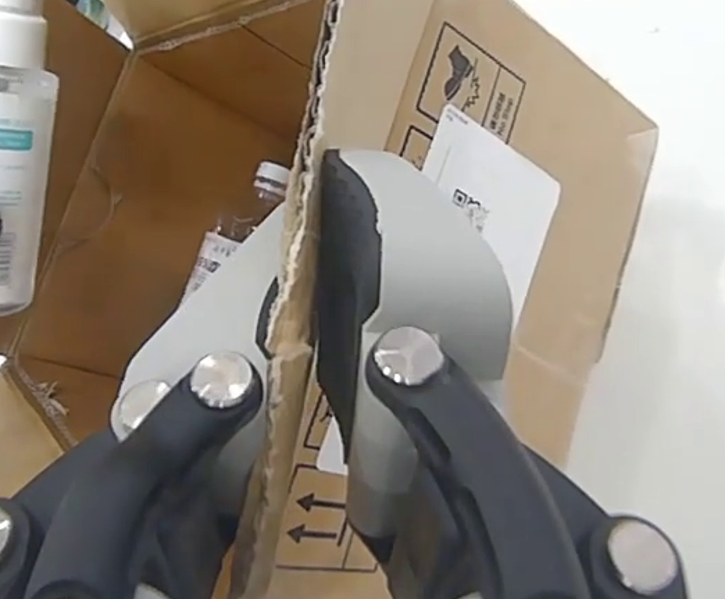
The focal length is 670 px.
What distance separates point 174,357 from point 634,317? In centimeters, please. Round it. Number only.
34
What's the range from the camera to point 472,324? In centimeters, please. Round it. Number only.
9
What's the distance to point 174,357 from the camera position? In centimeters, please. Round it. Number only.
9
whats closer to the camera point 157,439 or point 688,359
point 157,439
